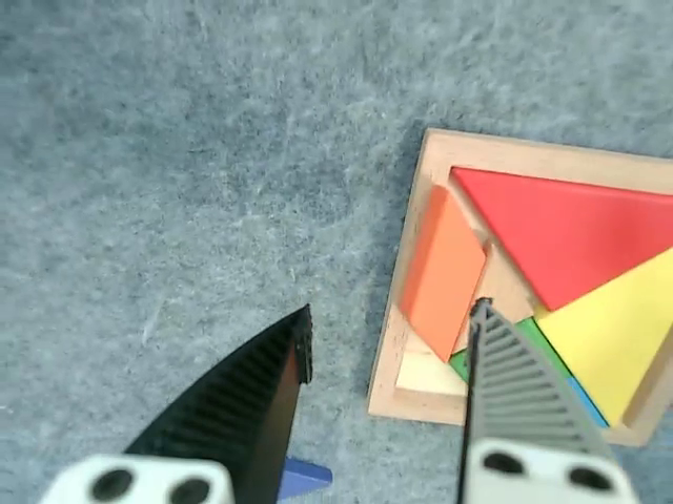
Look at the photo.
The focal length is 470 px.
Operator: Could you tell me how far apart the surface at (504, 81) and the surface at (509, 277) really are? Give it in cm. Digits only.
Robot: 6.8
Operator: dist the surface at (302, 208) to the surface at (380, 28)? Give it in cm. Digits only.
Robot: 6.2
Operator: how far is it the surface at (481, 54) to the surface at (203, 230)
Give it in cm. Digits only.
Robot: 11.0
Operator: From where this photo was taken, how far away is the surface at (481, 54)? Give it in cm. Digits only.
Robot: 14.3
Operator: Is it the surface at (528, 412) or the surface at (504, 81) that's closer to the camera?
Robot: surface at (528, 412)
